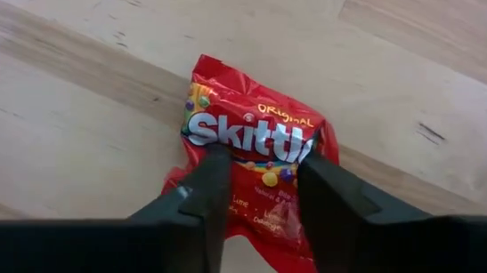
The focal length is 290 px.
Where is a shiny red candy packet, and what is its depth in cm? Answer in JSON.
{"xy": [239, 116], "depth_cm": 8.9}
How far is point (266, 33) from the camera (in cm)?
10.9
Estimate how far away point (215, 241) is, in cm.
7.5
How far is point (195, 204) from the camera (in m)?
0.063
